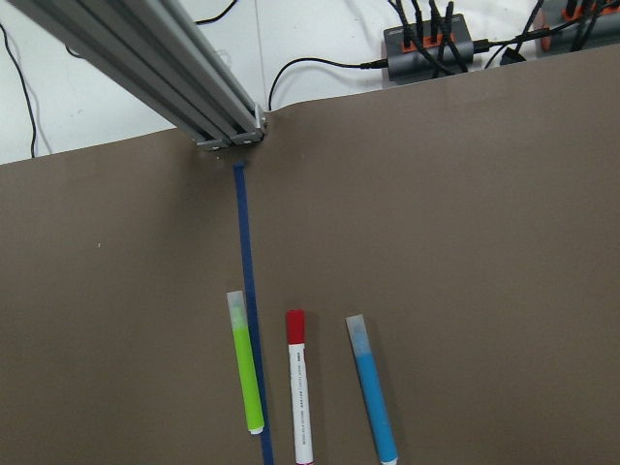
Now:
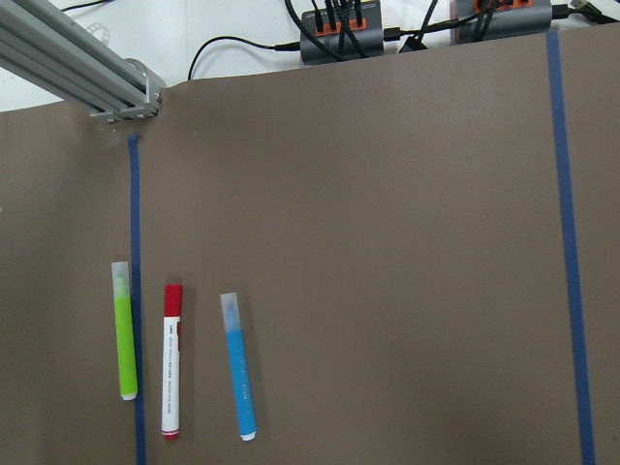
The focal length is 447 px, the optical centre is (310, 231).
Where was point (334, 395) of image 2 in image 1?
[477, 414]
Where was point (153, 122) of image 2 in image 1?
[259, 148]
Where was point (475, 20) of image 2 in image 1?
[571, 27]
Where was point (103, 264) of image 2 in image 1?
[215, 296]
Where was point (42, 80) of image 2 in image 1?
[169, 112]
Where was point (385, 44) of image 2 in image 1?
[474, 56]
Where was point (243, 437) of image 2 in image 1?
[385, 463]
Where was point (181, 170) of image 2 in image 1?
[292, 194]
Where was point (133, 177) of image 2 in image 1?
[240, 204]
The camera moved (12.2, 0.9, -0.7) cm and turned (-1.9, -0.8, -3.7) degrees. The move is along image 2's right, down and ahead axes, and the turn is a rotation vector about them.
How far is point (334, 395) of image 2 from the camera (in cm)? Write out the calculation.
Match in image 1: (477, 414)
Lens distortion: small
Without the rotation = (477, 414) rotated by (1.9, 0.8, 3.7) degrees = (470, 408)
Shift in x = 470 - 334 = 136 px
Pixels from centre = 470 - 310 = 160 px
Depth = (focal length × move right - pixels from centre × move ahead) / shift = (447 × 12.2 - 160 × (-0.7)) / 136 = (5453.4 - (-112)) / 136 = 5565.4 / 136 = 40.9 cm
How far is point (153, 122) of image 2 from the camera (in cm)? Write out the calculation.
Match in image 1: (259, 148)
Lens distortion: small
Without the rotation = (259, 148) rotated by (1.9, 0.8, 3.7) degrees = (271, 130)
Shift in x = 271 - 153 = 118 px
Pixels from centre = 271 - 310 = -39 px
Depth = (focal length × move right - pixels from centre × move ahead) / shift = (447 × 12.2 - (-39) × (-0.7)) / 118 = (5453.4 - 27.3) / 118 = 5426.1 / 118 = 46.0 cm
